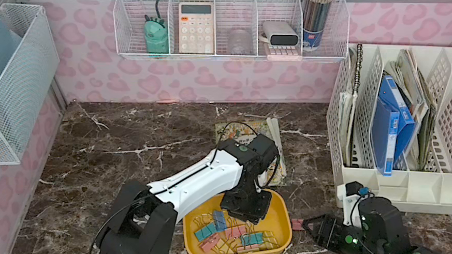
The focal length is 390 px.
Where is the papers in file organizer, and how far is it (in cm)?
(404, 72), 96.8 cm
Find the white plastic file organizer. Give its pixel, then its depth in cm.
(399, 129), 88.5 cm
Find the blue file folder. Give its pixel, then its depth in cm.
(392, 128), 88.3 cm
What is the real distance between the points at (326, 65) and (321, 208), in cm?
43.9
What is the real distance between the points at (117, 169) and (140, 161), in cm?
6.4
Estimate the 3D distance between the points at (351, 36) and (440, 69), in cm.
24.6
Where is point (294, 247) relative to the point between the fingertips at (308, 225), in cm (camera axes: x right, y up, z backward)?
-1.7, -6.9, -7.6
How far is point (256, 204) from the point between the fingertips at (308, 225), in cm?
12.9
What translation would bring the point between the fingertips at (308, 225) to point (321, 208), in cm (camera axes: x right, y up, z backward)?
6.3, 1.1, -14.2
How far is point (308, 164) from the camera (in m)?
1.079
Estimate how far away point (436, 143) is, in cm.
111.8
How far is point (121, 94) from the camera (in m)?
1.243
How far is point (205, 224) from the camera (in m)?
0.935
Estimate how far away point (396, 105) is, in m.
0.911
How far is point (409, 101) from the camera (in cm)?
91.0
